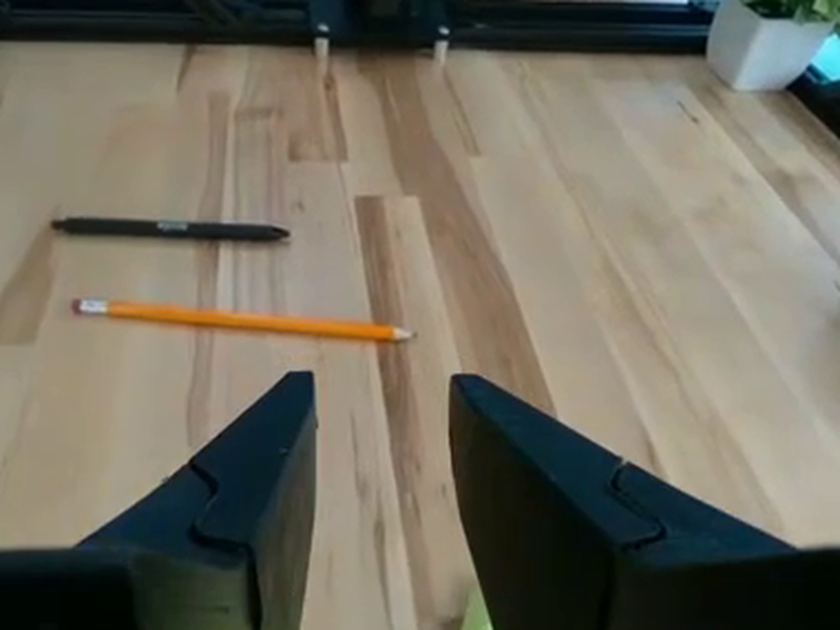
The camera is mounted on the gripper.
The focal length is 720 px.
Q1. For the orange pencil located at (155, 312) to switch to the other side of the gripper, must it move left or right in the camera's view?
Options: left | right
A1. right

Q2. If the robot's leftward approach in the camera view was meant to end in line with the black pen located at (105, 226), which error did it make, overshot or stopped short?
Options: overshot | stopped short
A2. stopped short

Q3. If the image is split into two equal columns numbered 0 and 1 from the right, which holds the orange pencil located at (155, 312), column 0 or column 1?
Options: column 0 | column 1
A3. column 1

